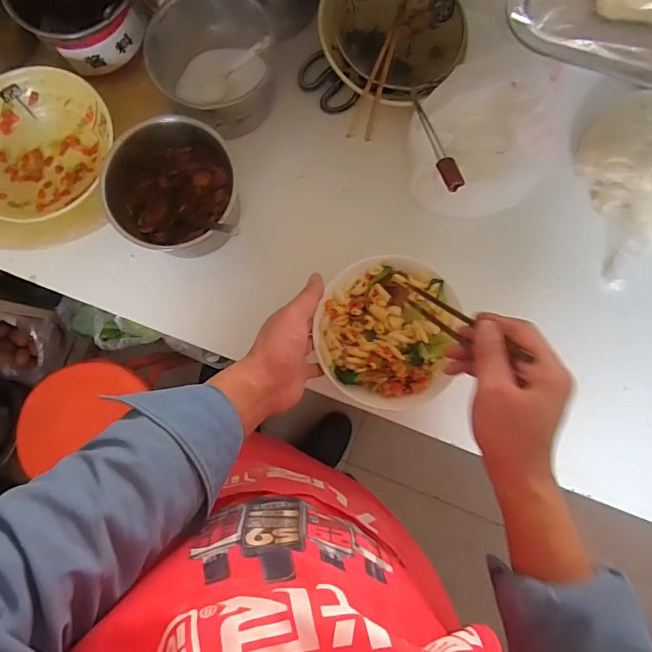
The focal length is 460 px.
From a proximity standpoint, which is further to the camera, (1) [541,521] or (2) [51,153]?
(2) [51,153]

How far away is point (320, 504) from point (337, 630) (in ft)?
0.728

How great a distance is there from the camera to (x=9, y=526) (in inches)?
10.86

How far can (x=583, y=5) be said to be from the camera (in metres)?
0.382

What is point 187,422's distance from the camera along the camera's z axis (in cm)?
35.2

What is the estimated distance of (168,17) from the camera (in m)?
0.521

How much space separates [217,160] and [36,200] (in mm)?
230

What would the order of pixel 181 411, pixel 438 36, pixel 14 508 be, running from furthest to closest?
pixel 438 36
pixel 181 411
pixel 14 508

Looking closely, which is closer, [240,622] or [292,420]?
[240,622]

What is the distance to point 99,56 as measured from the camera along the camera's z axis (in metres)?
0.541

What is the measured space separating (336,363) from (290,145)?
29.6 cm

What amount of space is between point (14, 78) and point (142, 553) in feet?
1.815

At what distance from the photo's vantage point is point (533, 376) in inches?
14.50

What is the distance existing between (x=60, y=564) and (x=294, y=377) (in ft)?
0.707

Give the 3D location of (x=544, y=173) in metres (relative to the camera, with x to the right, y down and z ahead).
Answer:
(0.285, -0.200, 0.616)

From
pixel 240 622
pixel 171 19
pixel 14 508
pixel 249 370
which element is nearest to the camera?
pixel 240 622

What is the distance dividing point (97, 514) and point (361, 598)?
17.2cm

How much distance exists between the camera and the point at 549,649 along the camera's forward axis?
0.325 m

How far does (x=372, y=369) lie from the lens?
52.7cm

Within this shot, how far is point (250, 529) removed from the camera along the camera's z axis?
0.348 m

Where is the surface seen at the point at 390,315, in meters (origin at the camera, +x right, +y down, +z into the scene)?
(0.073, -0.014, 0.539)

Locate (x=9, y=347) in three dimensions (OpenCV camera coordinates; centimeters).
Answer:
(-72.4, 4.9, 102.0)

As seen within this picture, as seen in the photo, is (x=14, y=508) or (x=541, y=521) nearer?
(x=14, y=508)
